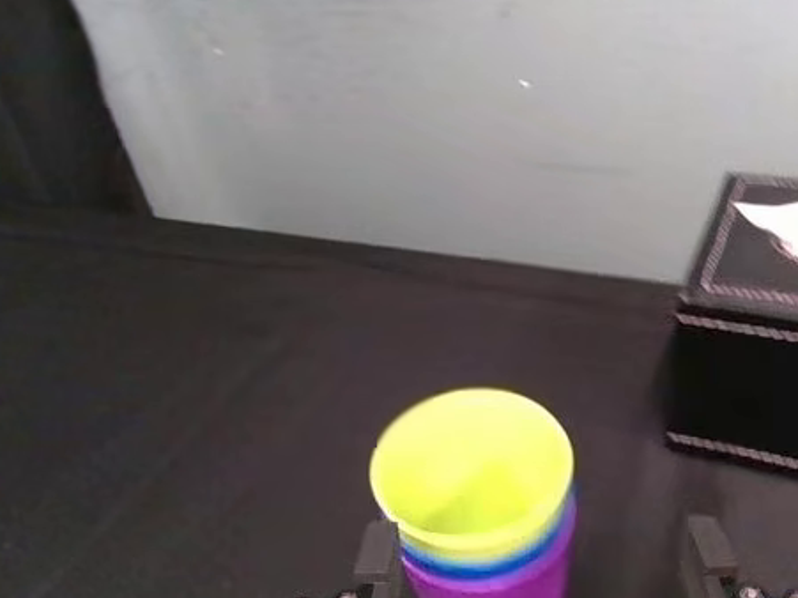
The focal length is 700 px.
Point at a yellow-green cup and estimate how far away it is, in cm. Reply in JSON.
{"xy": [473, 469], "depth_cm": 25.6}
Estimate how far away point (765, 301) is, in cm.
28.8
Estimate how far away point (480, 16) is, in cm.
68.5
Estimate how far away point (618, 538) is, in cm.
31.4
